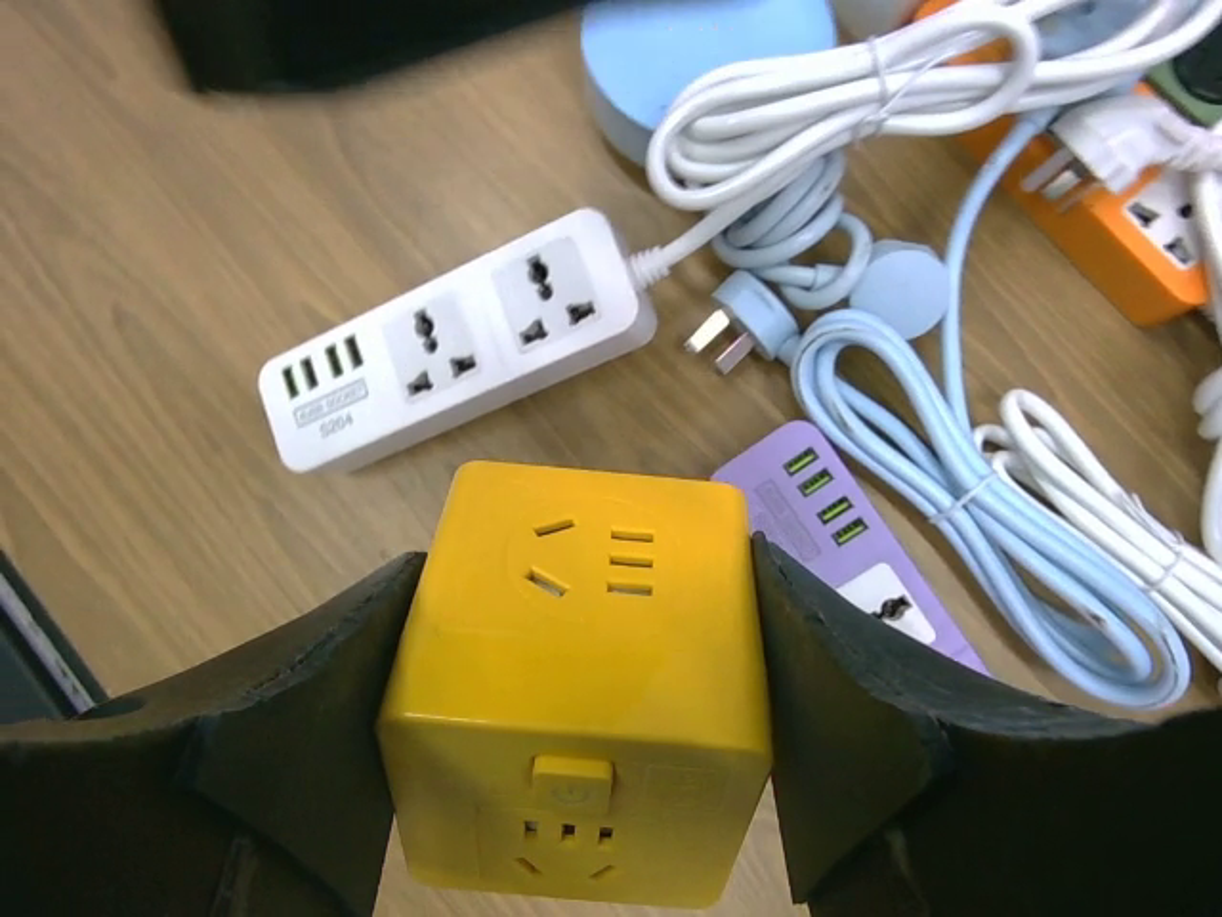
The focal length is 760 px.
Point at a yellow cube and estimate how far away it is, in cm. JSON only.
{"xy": [575, 721], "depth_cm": 11.0}
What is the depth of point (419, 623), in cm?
12.0
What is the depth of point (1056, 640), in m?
0.280
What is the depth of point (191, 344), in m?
0.342
